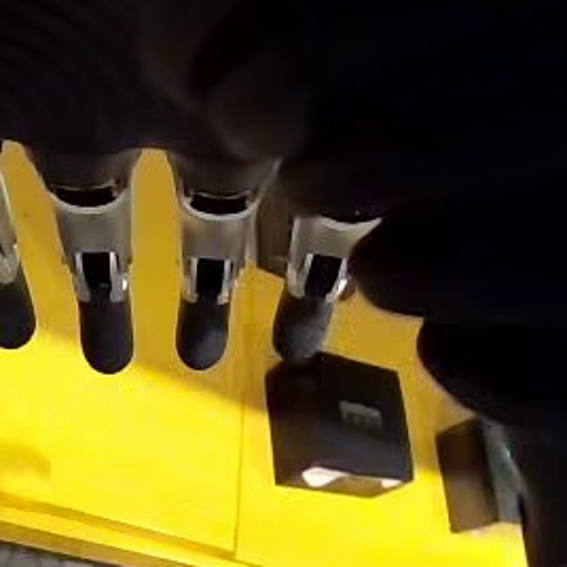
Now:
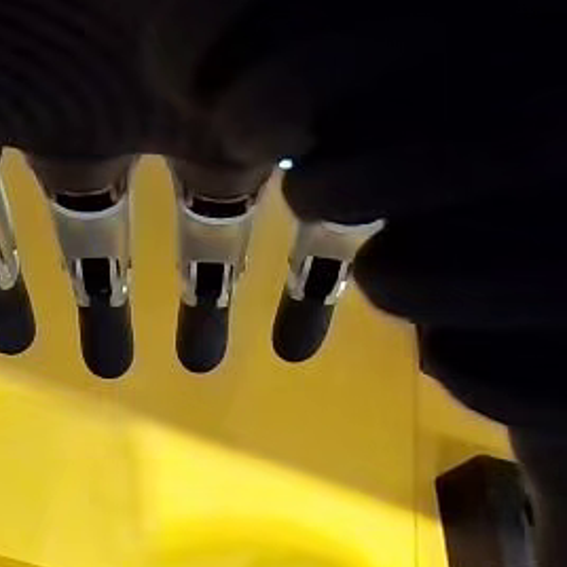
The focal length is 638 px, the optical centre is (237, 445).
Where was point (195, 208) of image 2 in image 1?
on the gripper
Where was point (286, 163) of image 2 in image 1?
on the gripper
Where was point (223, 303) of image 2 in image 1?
on the gripper
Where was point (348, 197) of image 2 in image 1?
on the gripper
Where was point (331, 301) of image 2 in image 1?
on the gripper
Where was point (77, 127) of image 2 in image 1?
on the gripper
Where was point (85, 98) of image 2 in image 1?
on the gripper
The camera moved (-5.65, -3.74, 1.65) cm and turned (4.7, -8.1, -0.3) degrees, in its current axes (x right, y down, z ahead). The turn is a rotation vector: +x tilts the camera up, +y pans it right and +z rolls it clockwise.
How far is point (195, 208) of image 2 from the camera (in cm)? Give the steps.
Match in image 1: it moves with the camera, so can't triangulate
Depth by eye ~ 13.0 cm
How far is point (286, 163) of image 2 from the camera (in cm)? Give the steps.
Match in image 1: it moves with the camera, so can't triangulate
Depth by eye ~ 7.0 cm
